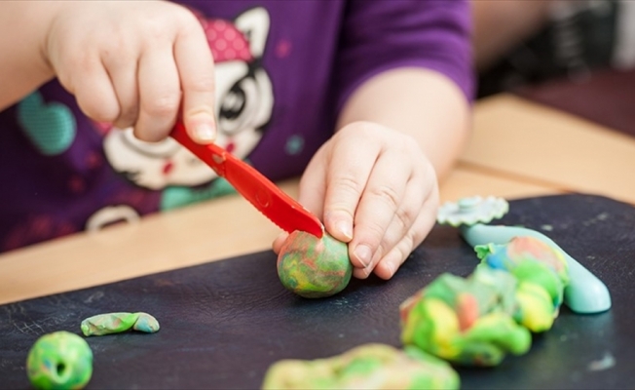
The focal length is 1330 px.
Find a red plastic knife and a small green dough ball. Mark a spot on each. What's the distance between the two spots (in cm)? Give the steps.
Red plastic knife: at (252, 185), depth ≈ 64.5 cm
Small green dough ball: at (314, 264), depth ≈ 62.1 cm
Offset across the image ≈ 4.7 cm
Depth offset = 64.5 − 62.1 = 2.4 cm
Distance = √(offset across the image² + depth offset²) = √(4.7² + 2.4²) = 5.3 cm
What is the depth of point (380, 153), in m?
0.686
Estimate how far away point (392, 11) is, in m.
0.906
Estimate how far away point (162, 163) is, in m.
0.860
